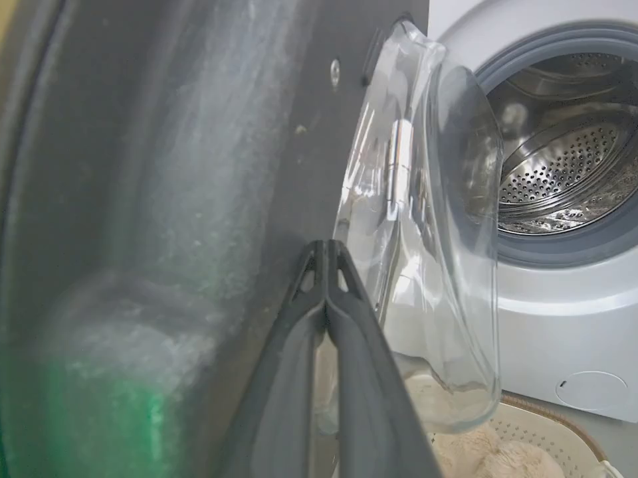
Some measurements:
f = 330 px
Q1. Tell me how far into the scene the spot at pixel (543, 131) sits, measured from the camera. I need it in millimetres. Use a full sentence.
A1. Measured from the camera, the spot at pixel (543, 131) is 696 mm away.

Q2. How far does the camera sit from the spot at pixel (510, 109) (millimetres)? Use a full sentence.
A2. Relative to the camera, the spot at pixel (510, 109) sits at a depth of 701 mm.

Q3. distance camera the spot at pixel (564, 313)
I need it in millimetres. Use a full sentence.
A3. The photo places the spot at pixel (564, 313) at a depth of 509 mm.

Q4. Tell me whether the spot at pixel (570, 275) is closer to the camera than the spot at pixel (522, 123).
A4. yes

Q5. Let me know the depth of the spot at pixel (621, 218). I need it in millimetres. Use a full sentence.
A5. The distance between the lens and the spot at pixel (621, 218) is 445 mm.

Q6. Tell me if the spot at pixel (533, 317) is beyond 300 mm from the camera.
A6. yes

Q7. How far is it from the spot at pixel (522, 123) over to the spot at pixel (510, 109) (millimetres)? Use a full sentence.
A7. From the spot at pixel (522, 123) to the spot at pixel (510, 109) it is 41 mm.

Q8. Based on this photo, what's the distance between the spot at pixel (621, 218) and the spot at pixel (543, 131) (millimetres)? Use a full sentence.
A8. The distance of the spot at pixel (621, 218) from the spot at pixel (543, 131) is about 335 mm.

